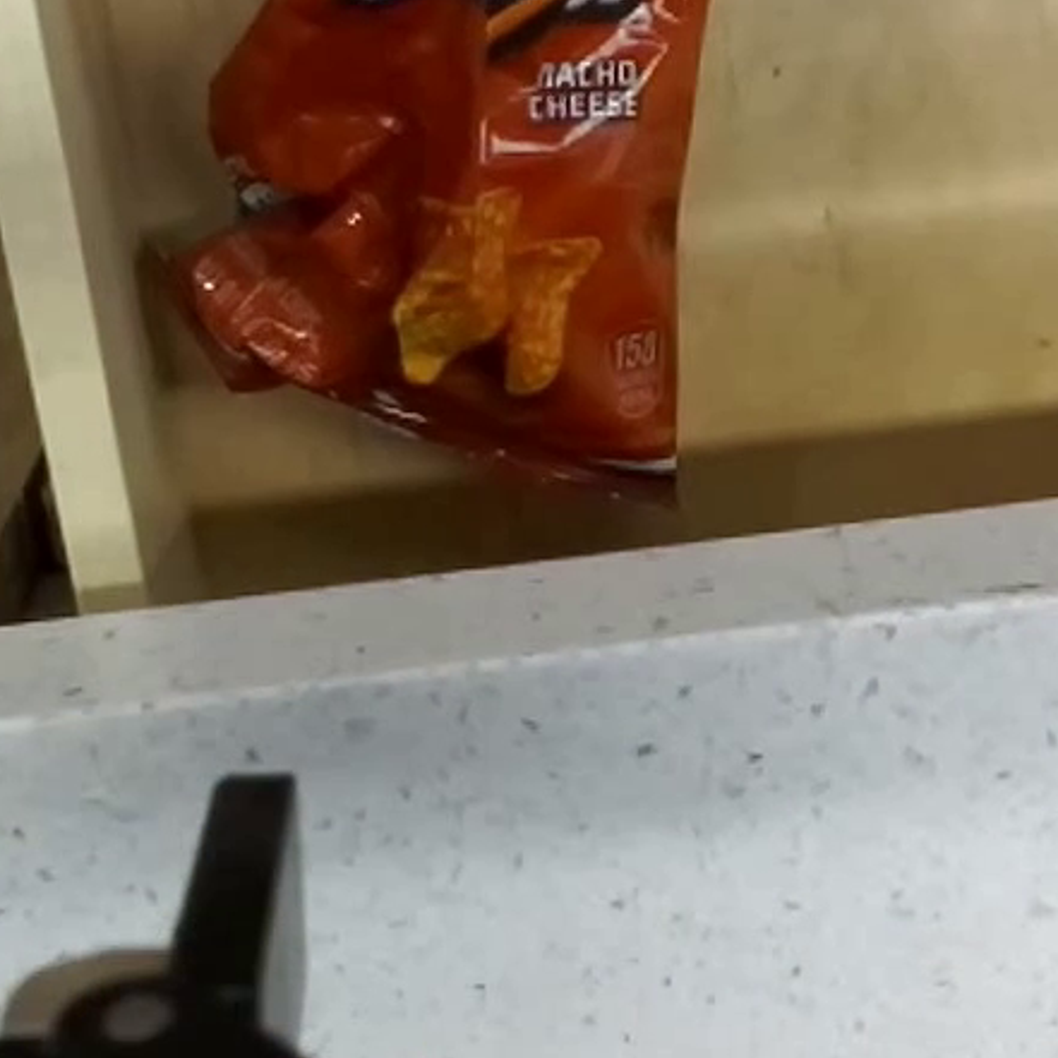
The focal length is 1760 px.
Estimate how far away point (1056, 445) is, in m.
0.412
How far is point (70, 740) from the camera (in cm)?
25.4
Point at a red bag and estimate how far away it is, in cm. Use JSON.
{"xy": [454, 85], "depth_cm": 32.8}
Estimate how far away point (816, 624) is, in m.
0.256
